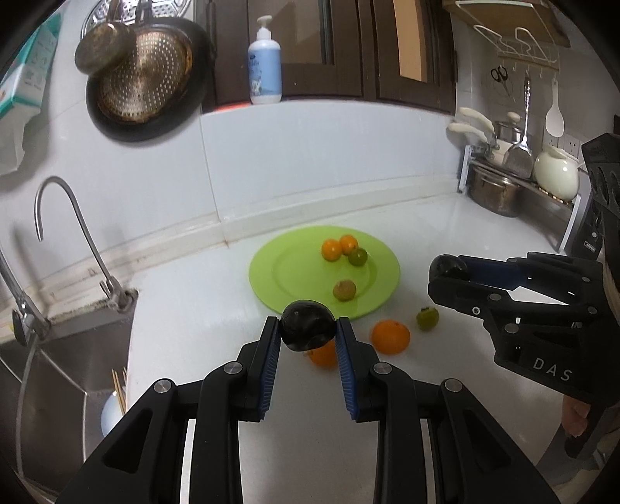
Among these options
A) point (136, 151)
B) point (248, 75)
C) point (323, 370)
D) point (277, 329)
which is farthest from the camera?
point (248, 75)

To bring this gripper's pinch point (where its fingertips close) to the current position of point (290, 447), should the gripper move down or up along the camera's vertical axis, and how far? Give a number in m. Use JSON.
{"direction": "down", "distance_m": 0.127}

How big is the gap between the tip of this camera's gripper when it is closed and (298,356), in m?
0.13

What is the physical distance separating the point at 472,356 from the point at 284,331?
0.791 ft

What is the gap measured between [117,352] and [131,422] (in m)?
0.30

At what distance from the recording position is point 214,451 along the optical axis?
0.137 feet

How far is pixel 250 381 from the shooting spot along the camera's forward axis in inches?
2.94

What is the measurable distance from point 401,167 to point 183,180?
491mm

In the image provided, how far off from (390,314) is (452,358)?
0.10 meters

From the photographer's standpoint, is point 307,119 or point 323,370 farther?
point 307,119

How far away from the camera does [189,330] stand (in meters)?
0.27

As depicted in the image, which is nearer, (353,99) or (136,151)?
(136,151)

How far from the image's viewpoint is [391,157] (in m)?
0.50

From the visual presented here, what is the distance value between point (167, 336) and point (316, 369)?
0.642 feet

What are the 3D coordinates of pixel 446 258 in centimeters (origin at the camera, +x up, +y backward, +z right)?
(0.3, -13.6, 9.1)

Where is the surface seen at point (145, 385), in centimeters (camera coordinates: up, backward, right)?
(-14.3, -20.2, -18.7)

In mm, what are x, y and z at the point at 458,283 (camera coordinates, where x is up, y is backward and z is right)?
(-12, -117, 88)

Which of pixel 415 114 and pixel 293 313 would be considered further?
pixel 415 114

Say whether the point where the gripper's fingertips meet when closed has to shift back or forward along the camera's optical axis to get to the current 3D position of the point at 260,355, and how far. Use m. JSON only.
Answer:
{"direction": "back", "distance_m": 0.042}

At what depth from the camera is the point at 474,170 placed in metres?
0.54

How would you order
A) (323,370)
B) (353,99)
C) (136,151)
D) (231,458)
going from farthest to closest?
1. (353,99)
2. (136,151)
3. (323,370)
4. (231,458)

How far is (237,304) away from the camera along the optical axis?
30.9cm

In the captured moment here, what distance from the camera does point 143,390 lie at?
196mm

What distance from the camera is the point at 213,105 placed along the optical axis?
0.35 metres

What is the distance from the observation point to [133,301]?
31.9cm

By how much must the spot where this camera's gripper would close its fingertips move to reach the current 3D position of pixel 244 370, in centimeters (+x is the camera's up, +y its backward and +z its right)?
(-0.4, 5.4, -2.2)

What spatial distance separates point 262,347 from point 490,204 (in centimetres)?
73.2
